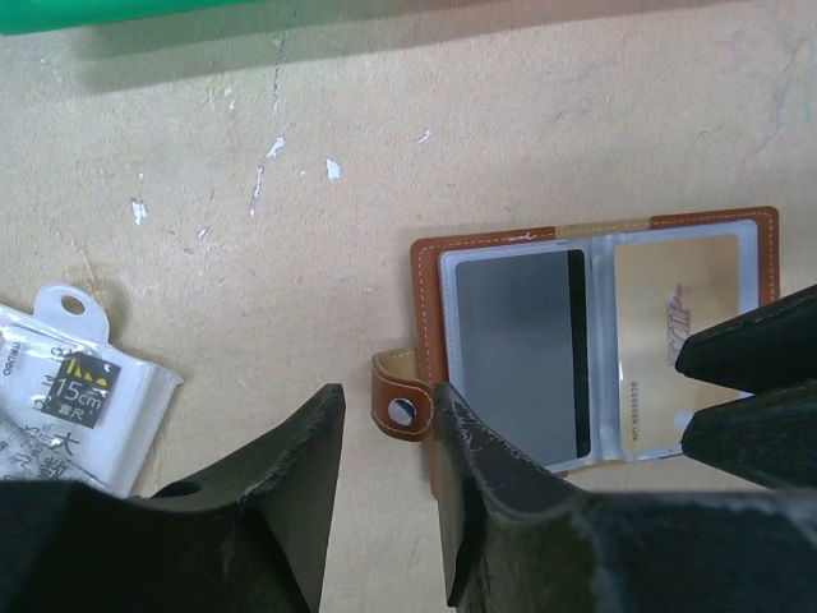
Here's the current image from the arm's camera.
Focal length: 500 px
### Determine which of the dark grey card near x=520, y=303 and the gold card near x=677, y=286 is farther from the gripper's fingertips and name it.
gold card

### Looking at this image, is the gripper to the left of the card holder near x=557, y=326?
yes

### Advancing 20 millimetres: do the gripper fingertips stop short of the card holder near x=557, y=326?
yes

